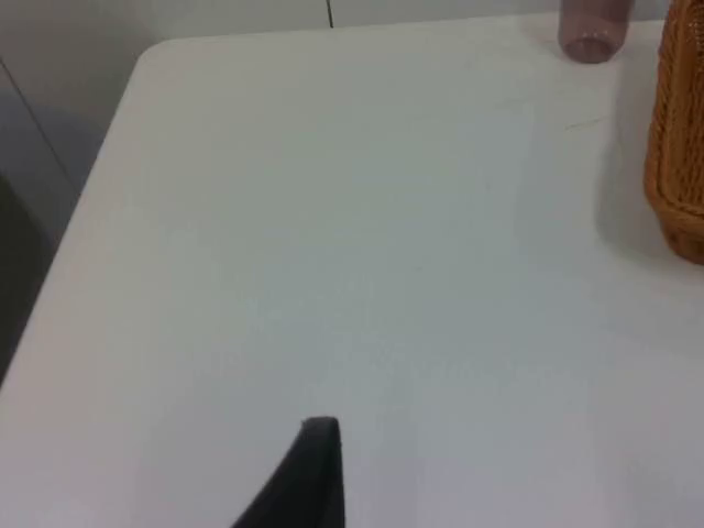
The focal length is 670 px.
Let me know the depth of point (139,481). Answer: 16.8 inches
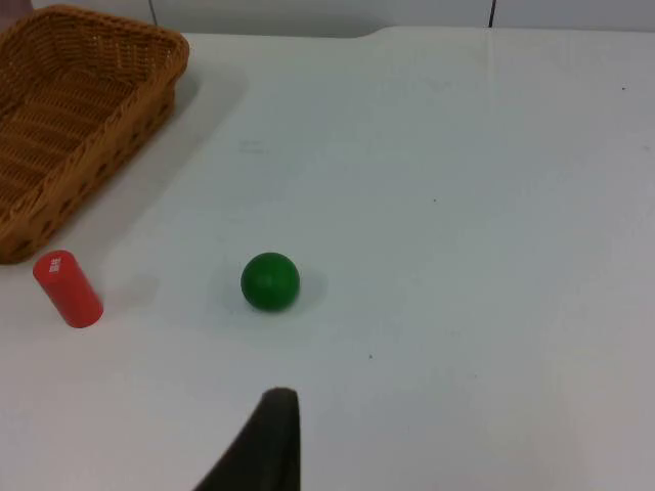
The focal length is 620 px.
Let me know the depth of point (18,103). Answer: 25.4 inches
